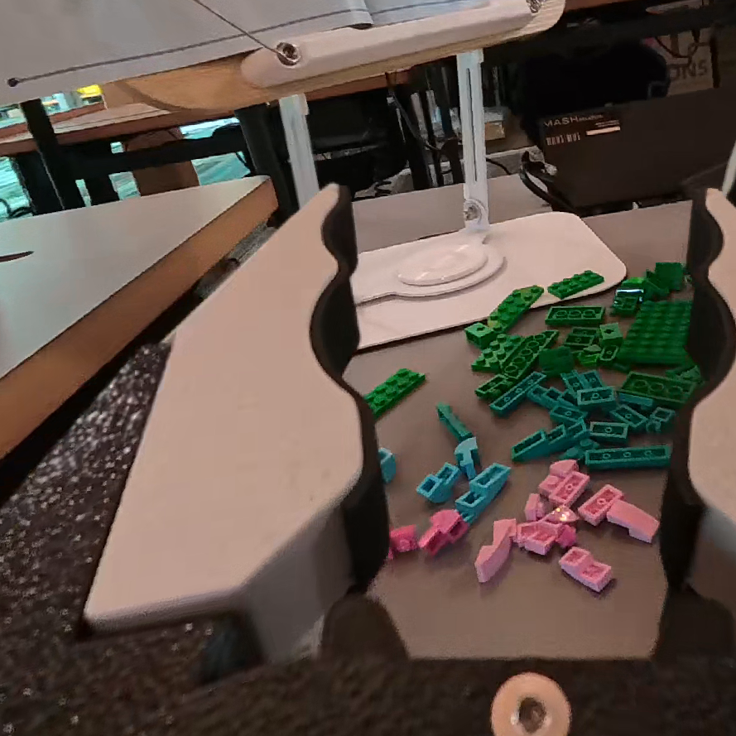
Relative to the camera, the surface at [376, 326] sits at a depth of 413 mm.
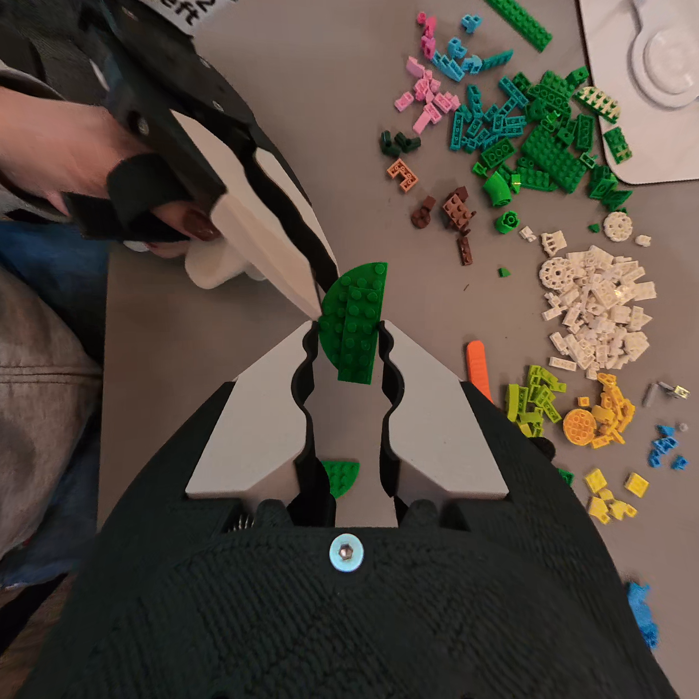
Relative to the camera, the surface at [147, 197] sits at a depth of 134 mm.
